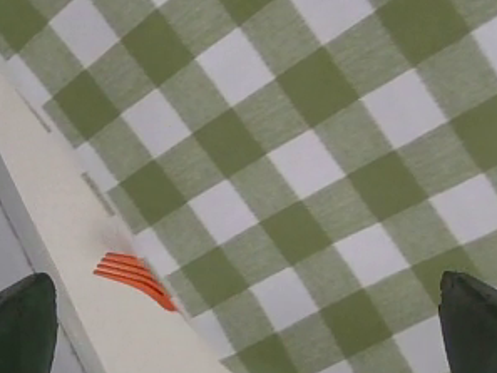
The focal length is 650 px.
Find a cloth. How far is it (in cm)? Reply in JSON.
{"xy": [357, 52], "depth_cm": 25.1}
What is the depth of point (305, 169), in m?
0.281
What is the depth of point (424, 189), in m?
0.268
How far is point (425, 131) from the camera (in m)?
0.256
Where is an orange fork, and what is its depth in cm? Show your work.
Pixel: (119, 266)
Edges: (102, 258), (166, 291)
Size in pixels = sqrt((166 - 102)^2 + (291 - 258)^2) = 72 px
True size ≈ 3.7 cm
Distance from the camera = focal length * true size / size in pixels = 650 * 3.7 / 72 = 33.4 cm
